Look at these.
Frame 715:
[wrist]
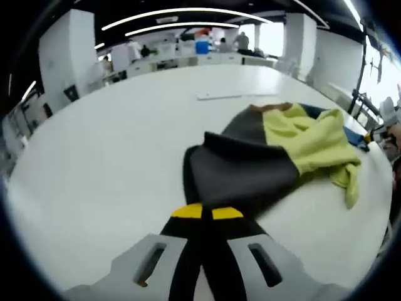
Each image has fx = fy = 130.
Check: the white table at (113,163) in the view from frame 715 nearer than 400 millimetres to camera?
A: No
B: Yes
B
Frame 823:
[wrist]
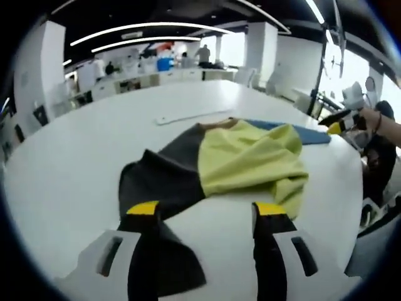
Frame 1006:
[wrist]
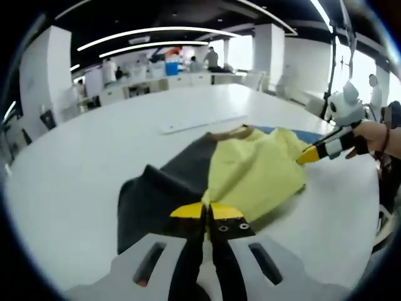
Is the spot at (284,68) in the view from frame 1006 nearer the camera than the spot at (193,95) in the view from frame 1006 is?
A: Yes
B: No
B
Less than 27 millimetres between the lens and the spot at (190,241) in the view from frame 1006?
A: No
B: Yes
A
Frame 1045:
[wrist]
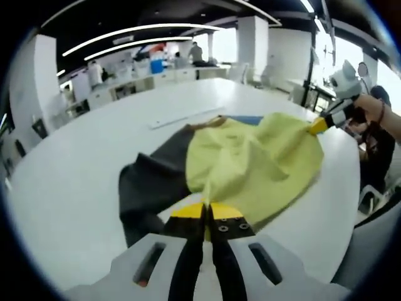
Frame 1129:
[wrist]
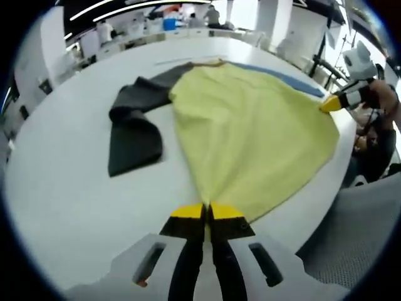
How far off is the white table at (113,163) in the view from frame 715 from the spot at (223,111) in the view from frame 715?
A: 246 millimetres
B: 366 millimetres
A
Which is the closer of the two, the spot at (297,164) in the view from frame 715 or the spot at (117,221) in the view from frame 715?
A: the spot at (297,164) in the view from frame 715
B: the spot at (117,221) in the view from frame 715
B
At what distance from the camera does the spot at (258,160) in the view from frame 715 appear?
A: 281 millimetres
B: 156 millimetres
B
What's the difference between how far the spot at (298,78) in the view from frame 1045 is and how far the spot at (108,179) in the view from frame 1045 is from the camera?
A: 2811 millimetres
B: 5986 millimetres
A
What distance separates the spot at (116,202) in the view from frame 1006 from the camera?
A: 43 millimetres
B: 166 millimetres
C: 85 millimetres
B
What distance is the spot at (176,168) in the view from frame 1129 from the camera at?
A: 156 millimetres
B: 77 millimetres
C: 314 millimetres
A
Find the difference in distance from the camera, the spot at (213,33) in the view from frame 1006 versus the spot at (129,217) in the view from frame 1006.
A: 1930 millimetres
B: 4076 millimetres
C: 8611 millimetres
B
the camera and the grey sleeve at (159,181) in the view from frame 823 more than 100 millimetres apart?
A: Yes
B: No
A
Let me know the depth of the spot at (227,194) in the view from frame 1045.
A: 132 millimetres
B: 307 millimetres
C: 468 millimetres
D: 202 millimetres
A
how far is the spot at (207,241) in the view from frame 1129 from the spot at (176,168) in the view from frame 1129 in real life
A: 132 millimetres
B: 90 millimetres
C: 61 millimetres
B
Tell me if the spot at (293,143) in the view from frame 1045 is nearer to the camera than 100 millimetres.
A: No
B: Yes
A
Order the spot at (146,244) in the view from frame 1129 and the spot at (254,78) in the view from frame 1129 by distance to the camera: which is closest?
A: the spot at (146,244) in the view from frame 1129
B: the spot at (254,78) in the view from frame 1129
A
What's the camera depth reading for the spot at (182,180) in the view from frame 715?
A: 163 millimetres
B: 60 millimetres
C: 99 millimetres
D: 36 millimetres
A
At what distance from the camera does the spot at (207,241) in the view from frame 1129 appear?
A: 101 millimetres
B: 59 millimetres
A
